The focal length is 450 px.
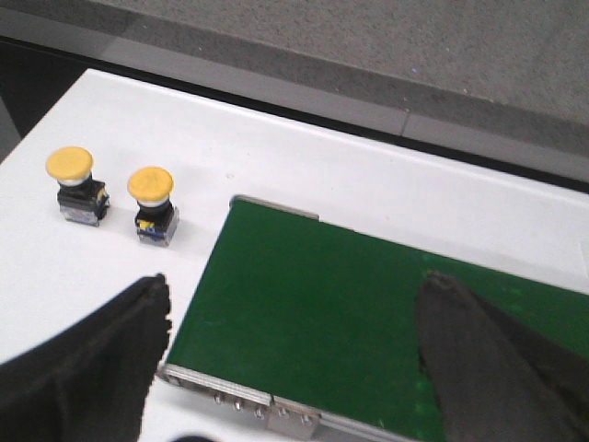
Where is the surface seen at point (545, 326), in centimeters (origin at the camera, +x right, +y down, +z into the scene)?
(19.6, 9.9, 35.7)

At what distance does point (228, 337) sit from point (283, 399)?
5.7 centimetres

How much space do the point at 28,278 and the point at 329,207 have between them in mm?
297

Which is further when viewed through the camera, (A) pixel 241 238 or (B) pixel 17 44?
(B) pixel 17 44

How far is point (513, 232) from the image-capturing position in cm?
50.6

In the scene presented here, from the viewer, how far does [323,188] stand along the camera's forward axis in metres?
0.513

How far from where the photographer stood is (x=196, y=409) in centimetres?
35.8

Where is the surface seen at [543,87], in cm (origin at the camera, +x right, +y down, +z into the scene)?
(28.2, -12.9, 51.7)

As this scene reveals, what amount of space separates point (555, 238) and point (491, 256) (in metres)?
0.087

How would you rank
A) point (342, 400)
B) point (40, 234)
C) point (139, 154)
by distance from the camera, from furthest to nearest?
point (139, 154) → point (40, 234) → point (342, 400)

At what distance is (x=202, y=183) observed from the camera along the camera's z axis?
19.63 inches

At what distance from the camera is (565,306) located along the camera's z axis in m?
0.370

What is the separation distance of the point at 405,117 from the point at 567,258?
0.235 m

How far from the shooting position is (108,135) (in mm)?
526

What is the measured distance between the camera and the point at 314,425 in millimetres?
317

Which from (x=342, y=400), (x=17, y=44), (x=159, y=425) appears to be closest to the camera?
(x=342, y=400)

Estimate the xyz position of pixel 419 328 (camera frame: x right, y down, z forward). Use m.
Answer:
(0.034, 0.035, 0.124)

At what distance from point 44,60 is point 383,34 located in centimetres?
45.2

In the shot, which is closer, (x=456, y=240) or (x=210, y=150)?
(x=456, y=240)

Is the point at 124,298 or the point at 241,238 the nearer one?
the point at 124,298

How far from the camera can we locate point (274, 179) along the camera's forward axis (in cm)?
51.4

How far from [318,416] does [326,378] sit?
24 mm

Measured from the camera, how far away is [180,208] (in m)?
0.475
